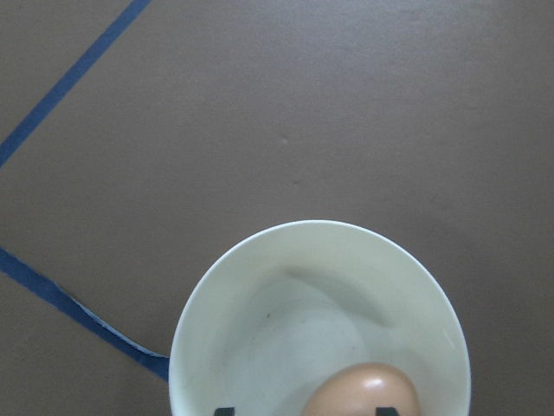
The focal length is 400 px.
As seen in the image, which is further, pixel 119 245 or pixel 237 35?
pixel 237 35

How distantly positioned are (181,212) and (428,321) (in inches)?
5.38

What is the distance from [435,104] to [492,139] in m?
0.04

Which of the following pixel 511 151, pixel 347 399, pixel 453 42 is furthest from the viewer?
pixel 453 42

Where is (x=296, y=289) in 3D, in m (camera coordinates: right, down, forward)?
(0.010, 0.041, 0.206)

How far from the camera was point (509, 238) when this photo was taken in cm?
22.6

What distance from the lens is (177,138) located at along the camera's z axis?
0.24m

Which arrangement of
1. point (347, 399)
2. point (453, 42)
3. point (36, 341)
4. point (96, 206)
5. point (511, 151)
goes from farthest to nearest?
point (453, 42) → point (511, 151) → point (96, 206) → point (36, 341) → point (347, 399)

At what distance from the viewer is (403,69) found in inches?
10.17

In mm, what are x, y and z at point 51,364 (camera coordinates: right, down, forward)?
(-110, 75, 195)

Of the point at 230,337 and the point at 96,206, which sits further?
the point at 96,206

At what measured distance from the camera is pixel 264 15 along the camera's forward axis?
26.7 cm

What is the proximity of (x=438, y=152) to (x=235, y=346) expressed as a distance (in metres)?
0.16

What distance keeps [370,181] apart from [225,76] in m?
0.11

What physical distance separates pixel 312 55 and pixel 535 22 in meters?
0.16

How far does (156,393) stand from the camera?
19.4 cm

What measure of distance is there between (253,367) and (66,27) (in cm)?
23.8

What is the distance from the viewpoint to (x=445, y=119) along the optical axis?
0.25 meters

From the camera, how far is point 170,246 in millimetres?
217

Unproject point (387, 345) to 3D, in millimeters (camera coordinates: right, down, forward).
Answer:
(53, 66, 196)

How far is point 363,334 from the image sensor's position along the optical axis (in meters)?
0.20

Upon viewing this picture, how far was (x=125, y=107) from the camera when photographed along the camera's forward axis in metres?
0.24
